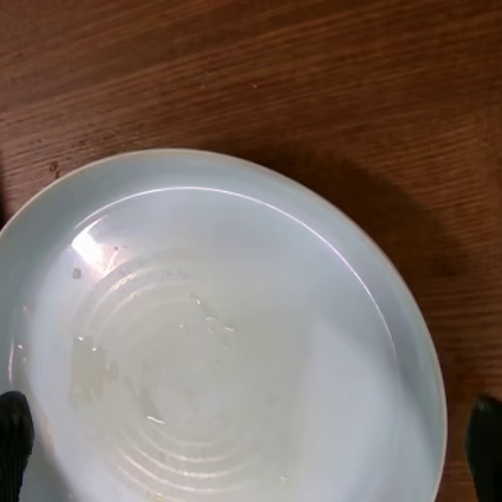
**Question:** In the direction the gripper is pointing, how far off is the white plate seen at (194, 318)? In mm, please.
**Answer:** Roughly 80 mm ahead of the tips.

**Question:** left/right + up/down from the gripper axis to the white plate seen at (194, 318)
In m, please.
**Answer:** Go 0.022 m left and 0.028 m down.

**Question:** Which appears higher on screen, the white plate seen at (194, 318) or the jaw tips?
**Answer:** The white plate seen at (194, 318) is higher in the photo.

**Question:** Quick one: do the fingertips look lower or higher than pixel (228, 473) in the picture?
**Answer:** The fingertips are higher in the picture.

